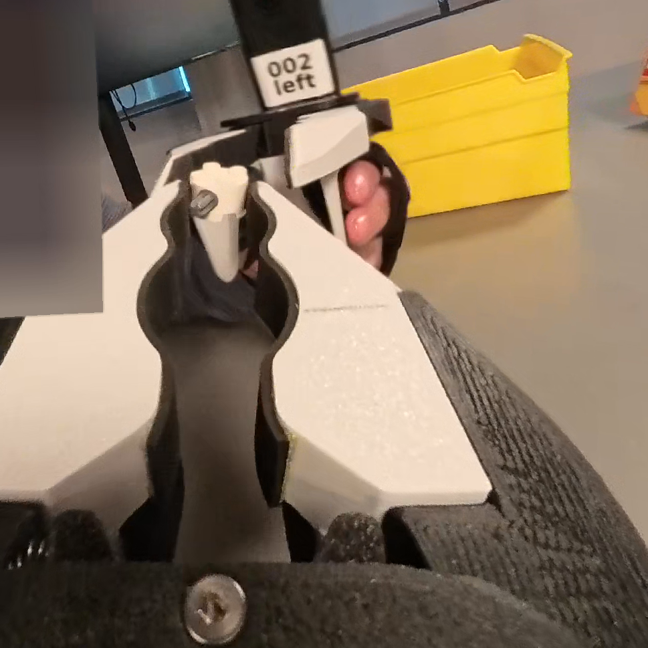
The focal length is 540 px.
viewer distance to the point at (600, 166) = 47.6 cm
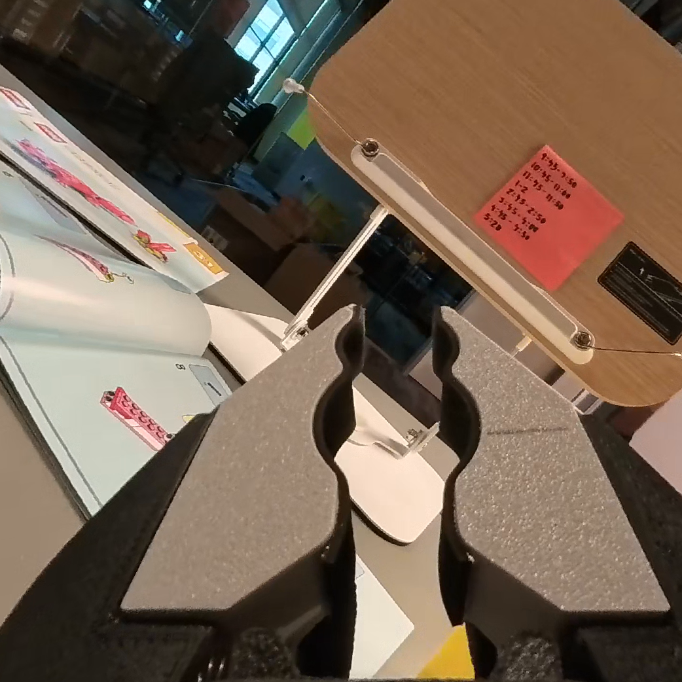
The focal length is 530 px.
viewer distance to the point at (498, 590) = 6.5 cm
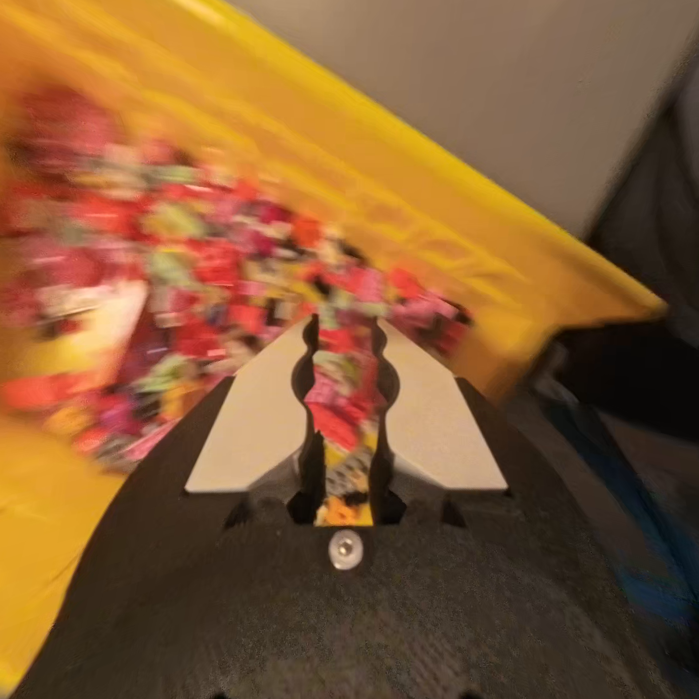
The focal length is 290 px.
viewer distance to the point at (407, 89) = 16.1 cm
